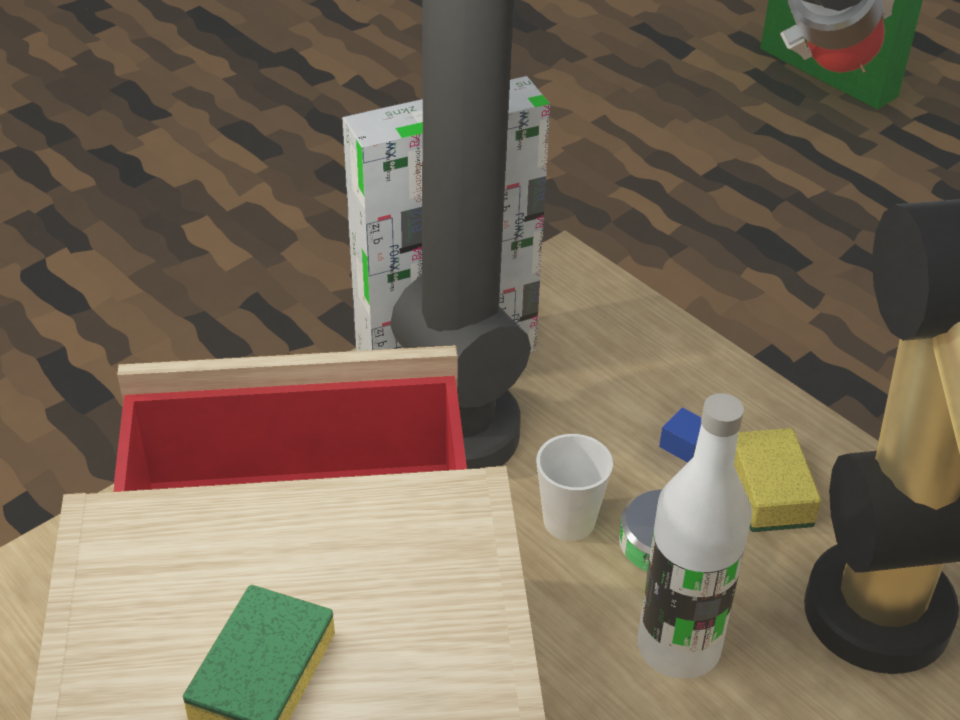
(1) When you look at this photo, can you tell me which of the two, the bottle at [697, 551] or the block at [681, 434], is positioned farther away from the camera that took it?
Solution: The block.
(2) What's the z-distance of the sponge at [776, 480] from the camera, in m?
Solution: 1.38 metres.
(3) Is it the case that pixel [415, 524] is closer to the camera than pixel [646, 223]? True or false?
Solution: True.
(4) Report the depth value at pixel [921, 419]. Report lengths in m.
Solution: 1.11 metres.
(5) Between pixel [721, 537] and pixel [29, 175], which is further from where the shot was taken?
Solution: Pixel [29, 175].
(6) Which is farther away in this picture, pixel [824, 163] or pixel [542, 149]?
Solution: Pixel [824, 163].
